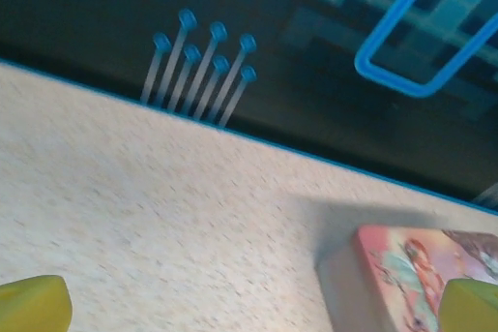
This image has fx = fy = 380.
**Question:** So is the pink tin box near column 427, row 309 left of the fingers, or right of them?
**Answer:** Right

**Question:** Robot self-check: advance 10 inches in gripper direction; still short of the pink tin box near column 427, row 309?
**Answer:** No

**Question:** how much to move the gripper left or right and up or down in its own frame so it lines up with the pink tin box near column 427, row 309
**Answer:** 6.4 inches right, 8.4 inches down

